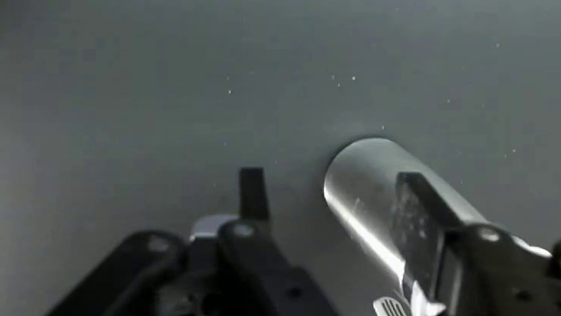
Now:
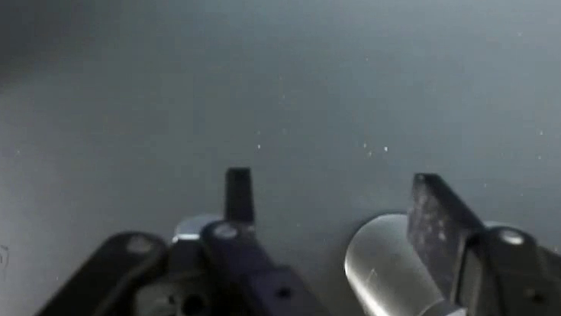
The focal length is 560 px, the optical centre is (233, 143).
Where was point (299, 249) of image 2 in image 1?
[279, 184]
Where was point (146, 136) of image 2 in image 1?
[113, 95]
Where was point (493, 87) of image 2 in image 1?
[451, 5]
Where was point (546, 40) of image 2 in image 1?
out of view
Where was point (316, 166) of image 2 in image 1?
[287, 103]
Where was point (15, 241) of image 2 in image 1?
out of view
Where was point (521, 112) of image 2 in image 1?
[478, 26]
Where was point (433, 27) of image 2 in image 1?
out of view
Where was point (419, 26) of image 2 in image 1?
out of view
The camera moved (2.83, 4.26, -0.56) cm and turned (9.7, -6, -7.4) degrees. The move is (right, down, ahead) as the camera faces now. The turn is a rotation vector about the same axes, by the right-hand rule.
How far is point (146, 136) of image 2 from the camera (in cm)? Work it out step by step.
In image 1: (113, 95)
Lens distortion: small
Without the rotation = (113, 95) rotated by (-9.7, 6, 7.4) degrees = (174, 179)
Parallax in y = 179 - 136 = 43 px
Pixels from centre = 179 - 143 = 36 px
Depth = (focal length * move down - pixels from centre * move ahead) / parallax = (560 * 4.26 - 36 * (-0.56)) / 43 = (2385.6 - (-20.16)) / 43 = 2405.76 / 43 = 55.9 cm
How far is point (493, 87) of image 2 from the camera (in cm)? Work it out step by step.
In image 1: (451, 5)
Lens distortion: small
Without the rotation = (451, 5) rotated by (-9.7, 6, 7.4) degrees = (526, 131)
Parallax in y = 131 - 87 = 44 px
Pixels from centre = 131 - 143 = -12 px
Depth = (focal length * move down - pixels from centre * move ahead) / parallax = (560 * 4.26 - (-12) * (-0.56)) / 44 = (2385.6 - 6.72) / 44 = 2378.88 / 44 = 54.1 cm
